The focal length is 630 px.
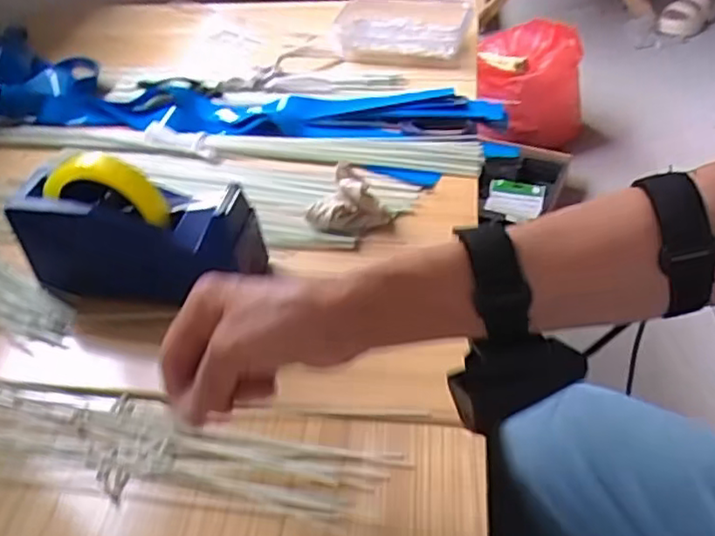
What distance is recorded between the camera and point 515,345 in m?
0.335

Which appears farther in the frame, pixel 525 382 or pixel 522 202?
pixel 522 202

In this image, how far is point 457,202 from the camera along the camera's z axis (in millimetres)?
641

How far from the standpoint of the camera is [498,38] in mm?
1423

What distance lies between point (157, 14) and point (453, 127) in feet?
1.996

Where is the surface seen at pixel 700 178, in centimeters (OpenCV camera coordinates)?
(17.2, -4.5, 32.4)

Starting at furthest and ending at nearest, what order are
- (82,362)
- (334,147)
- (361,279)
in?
(334,147) → (82,362) → (361,279)

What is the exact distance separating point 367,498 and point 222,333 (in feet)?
0.551

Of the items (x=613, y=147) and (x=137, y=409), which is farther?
(x=613, y=147)

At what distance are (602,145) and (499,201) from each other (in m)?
0.401

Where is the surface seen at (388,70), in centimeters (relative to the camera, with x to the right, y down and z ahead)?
(4.1, -25.8, 82.6)

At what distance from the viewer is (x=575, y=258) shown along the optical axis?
1.057 ft

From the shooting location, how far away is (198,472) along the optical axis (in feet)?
1.422

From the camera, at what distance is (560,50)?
1.353 meters

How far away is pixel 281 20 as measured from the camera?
1.017 meters

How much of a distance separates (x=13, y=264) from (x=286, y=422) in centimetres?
31.9

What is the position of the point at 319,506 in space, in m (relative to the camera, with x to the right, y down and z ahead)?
(-0.025, 0.157, 0.415)

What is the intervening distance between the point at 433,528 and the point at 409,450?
59 millimetres

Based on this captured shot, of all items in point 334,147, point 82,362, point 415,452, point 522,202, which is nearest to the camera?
point 415,452

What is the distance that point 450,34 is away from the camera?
2.668ft

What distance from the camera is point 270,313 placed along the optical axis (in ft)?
1.062

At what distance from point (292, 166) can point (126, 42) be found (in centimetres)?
56.3

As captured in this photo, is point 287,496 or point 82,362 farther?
point 82,362
